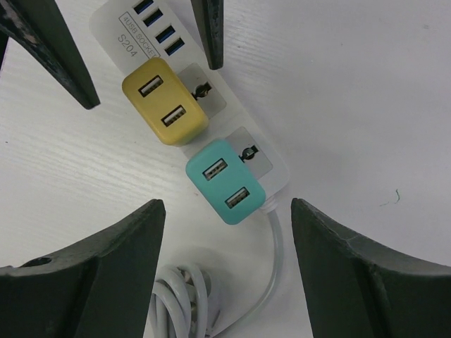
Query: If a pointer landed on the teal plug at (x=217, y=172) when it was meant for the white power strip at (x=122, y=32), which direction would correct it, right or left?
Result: Left.
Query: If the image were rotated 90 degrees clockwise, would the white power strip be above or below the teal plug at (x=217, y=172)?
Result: Above.
